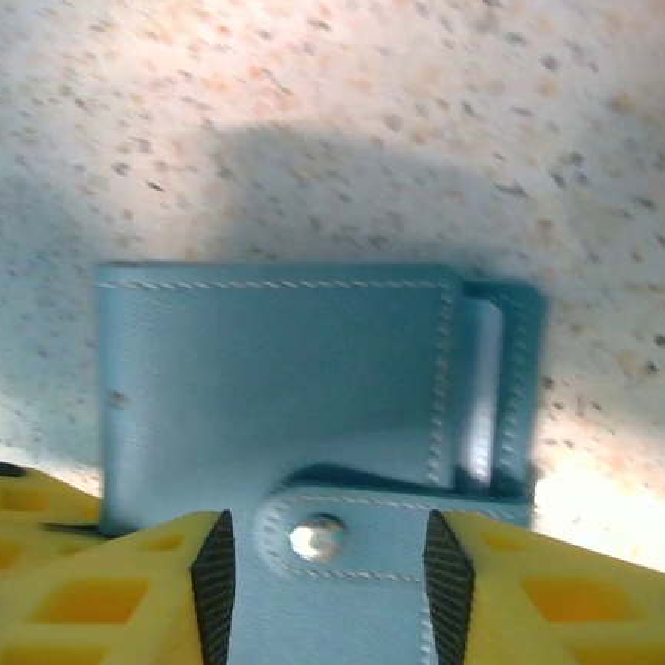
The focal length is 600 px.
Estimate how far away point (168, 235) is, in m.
0.150
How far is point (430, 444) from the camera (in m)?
0.110
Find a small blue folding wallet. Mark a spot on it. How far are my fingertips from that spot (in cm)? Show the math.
Where the fingertips would meet: at (329, 540), depth ≈ 9.3 cm
Small blue folding wallet: at (330, 403), depth ≈ 10.7 cm
Forward = object depth - fingertip depth = 10.7 - 9.3 = 1.4 cm
Right of the fingertips ≈ 0.0 cm
Down from the fingertips ≈ -1.9 cm
Distance = √(forward² + right² + down²) = √(1.4² + 0.0² + (-1.9)²) = 2.4 cm
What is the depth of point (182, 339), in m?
0.107
